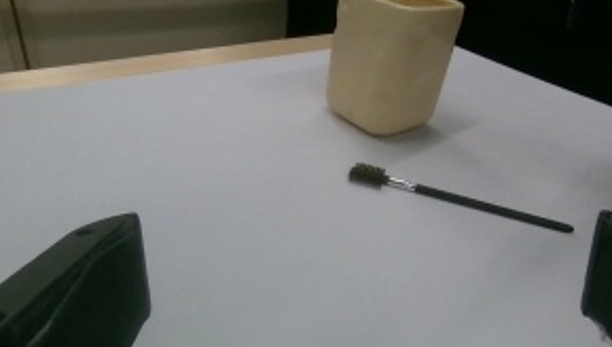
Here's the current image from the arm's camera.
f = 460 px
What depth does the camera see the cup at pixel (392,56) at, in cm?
That's 35.5 centimeters.
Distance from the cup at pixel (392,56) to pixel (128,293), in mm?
Looks like 314 millimeters.
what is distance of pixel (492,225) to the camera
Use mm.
Roughly 309 millimeters from the viewpoint.
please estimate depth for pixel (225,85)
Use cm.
Looks like 45.2 centimeters.
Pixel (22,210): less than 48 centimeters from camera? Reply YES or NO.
YES.
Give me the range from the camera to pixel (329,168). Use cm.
The camera is 34.7 centimeters from pixel (329,168).
